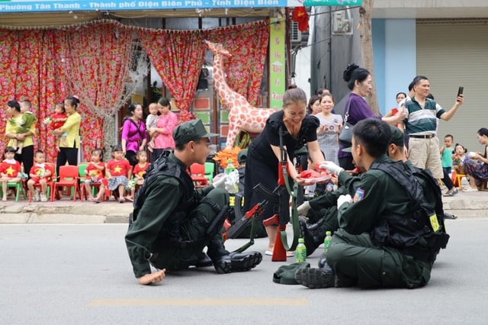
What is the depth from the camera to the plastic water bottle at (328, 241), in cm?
706.6
